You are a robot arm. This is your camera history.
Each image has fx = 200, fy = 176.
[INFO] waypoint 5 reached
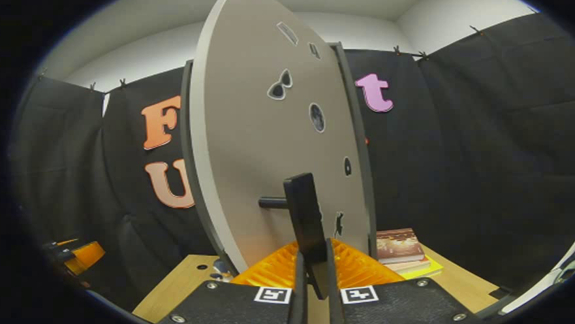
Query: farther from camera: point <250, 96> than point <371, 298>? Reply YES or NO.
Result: YES
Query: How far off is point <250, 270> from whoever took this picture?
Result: 95 mm
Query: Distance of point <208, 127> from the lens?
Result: 107 mm
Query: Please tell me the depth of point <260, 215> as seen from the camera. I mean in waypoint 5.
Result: 131 mm
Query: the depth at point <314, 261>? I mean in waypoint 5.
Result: 119 mm
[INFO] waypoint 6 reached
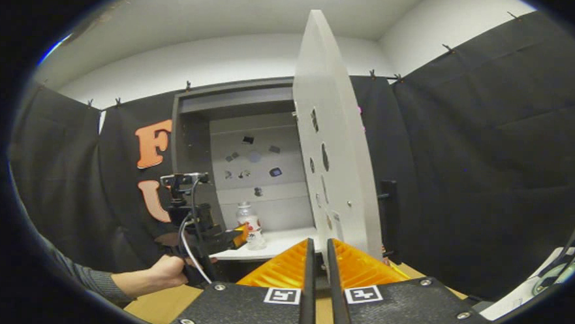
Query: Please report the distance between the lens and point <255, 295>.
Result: 65 mm
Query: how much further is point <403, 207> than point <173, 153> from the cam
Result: 388 mm
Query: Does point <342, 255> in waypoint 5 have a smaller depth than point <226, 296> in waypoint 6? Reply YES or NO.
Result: NO
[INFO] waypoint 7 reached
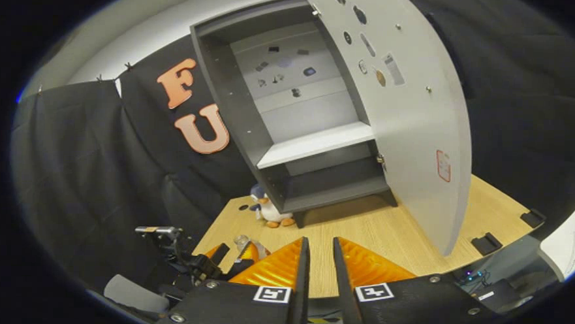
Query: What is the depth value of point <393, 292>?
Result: 55 mm
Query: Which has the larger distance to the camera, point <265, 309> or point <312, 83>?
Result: point <312, 83>
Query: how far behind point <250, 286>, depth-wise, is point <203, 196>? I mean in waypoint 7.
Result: 1064 mm
